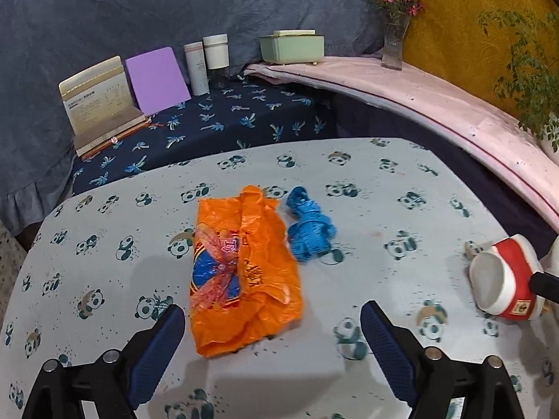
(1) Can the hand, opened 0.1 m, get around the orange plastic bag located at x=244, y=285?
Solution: Yes
